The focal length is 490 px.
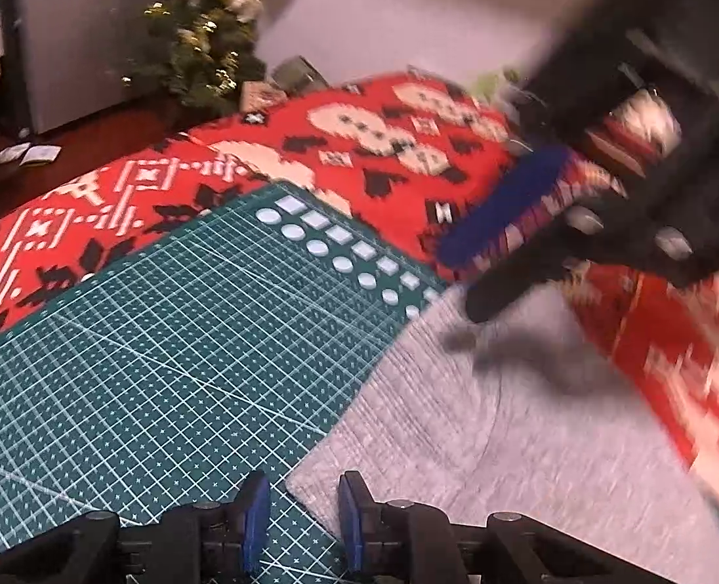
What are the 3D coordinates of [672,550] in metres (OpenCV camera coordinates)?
(0.114, 0.084, 0.128)

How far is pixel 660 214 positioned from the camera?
116 mm

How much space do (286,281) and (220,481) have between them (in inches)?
4.28

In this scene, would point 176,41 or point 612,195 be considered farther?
point 176,41

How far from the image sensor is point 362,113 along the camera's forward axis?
1.357ft

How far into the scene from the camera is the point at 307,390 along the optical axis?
0.640 ft

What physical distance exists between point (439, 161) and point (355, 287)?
17.6 cm

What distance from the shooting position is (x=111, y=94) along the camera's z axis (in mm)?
1303

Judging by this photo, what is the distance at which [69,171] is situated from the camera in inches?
43.60

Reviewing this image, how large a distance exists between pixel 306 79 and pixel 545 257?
115.0cm

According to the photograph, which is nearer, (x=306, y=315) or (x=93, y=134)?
(x=306, y=315)

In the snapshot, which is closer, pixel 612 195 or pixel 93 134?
pixel 612 195

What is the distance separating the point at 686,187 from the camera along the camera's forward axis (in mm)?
111

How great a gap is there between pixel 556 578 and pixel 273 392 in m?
0.142

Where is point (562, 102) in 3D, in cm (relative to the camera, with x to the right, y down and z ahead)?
(7.2, -6.9, 15.4)

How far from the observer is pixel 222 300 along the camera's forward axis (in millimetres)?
221

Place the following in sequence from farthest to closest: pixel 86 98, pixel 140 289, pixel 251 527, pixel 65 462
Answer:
pixel 86 98 → pixel 140 289 → pixel 65 462 → pixel 251 527

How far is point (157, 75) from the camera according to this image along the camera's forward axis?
1223mm

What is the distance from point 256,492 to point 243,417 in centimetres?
6.7

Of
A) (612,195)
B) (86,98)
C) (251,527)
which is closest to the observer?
(251,527)

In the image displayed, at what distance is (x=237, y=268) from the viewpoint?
23.9 centimetres

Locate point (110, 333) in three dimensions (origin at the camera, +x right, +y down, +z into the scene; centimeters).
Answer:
(-10.8, 1.6, 19.4)

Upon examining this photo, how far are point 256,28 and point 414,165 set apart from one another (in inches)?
47.33
